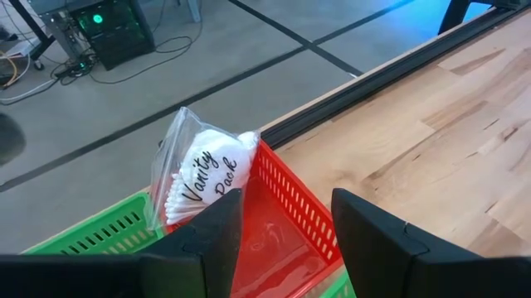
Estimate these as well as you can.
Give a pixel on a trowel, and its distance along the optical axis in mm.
This photo doesn't show any trowel.
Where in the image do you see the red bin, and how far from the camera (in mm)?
(290,207), 255 millimeters
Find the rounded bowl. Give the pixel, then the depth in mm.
This photo doesn't show any rounded bowl.
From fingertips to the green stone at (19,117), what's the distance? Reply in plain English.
This image doesn't seem to have a green stone in it.
